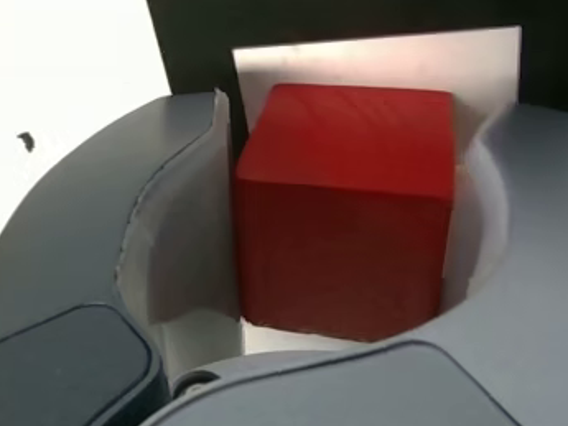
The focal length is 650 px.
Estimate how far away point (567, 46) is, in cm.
13.0
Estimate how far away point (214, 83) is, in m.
0.157
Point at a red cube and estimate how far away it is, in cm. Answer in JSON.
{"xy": [344, 170], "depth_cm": 12.1}
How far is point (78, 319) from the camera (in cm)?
7.4
